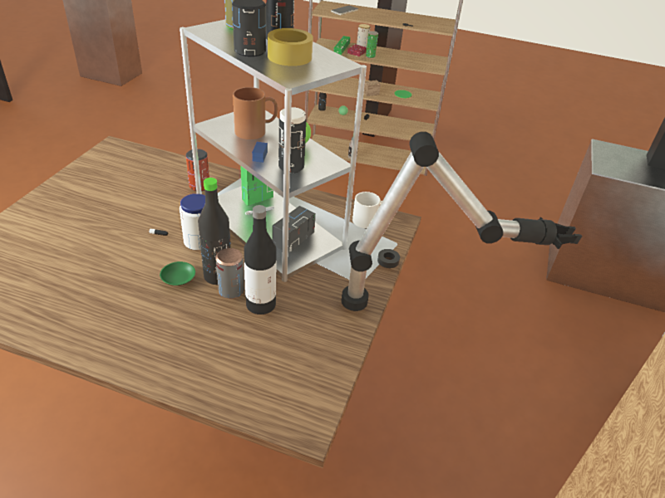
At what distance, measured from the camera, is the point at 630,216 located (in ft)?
8.038

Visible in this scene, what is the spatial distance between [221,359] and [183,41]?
790 mm

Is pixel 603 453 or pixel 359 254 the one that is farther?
pixel 359 254

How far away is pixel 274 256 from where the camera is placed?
1.339 meters

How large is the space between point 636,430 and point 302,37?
1050 mm

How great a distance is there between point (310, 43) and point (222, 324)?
692mm

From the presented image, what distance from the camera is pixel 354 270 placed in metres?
1.392

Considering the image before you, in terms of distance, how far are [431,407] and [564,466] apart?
502mm

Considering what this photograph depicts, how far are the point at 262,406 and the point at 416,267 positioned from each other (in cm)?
169.3

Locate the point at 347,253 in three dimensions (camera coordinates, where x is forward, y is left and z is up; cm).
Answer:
(163.4, -4.2, -1.3)

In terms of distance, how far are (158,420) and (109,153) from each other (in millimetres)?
964

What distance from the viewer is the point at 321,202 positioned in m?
1.817

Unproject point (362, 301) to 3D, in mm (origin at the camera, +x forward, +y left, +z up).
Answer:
(1444, -77, -134)

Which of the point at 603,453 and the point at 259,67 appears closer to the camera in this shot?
the point at 603,453

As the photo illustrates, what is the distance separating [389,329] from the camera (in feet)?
8.123

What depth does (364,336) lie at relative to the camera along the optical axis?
139.9cm

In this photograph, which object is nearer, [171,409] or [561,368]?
[171,409]

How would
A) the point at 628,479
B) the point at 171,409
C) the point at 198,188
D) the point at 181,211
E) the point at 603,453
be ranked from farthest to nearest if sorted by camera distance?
the point at 198,188, the point at 181,211, the point at 171,409, the point at 603,453, the point at 628,479

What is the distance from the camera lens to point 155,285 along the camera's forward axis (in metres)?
1.482

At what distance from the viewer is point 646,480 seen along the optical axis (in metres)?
0.560

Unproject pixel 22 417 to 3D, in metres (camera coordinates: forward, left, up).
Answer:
(2.036, 1.107, -0.602)

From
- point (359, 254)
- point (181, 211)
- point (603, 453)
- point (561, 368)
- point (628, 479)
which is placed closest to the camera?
point (628, 479)

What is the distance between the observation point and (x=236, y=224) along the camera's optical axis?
1.676m
